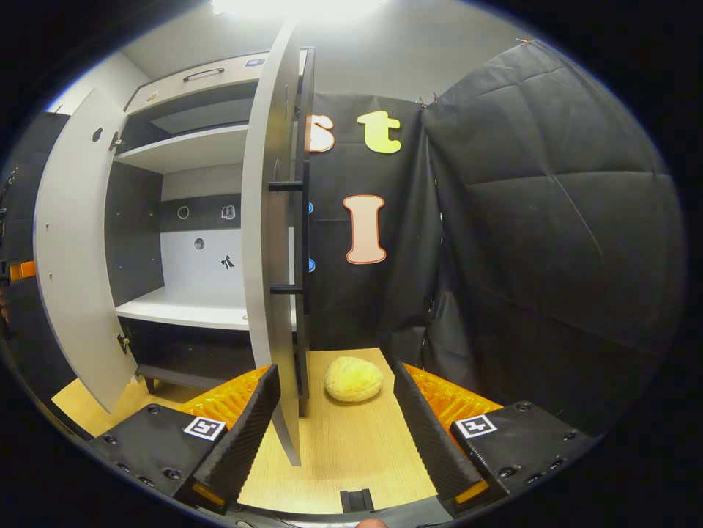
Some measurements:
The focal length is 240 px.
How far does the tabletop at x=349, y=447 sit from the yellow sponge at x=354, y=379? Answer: 0.24 meters
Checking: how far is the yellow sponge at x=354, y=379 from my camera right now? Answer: 0.60 meters
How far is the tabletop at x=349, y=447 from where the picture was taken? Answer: 0.39 meters
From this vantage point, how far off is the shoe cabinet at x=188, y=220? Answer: 0.57 meters
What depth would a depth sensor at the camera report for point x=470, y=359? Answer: 0.75 meters
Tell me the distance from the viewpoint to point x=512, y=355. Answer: 0.53 meters
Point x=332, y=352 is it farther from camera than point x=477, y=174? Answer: Yes
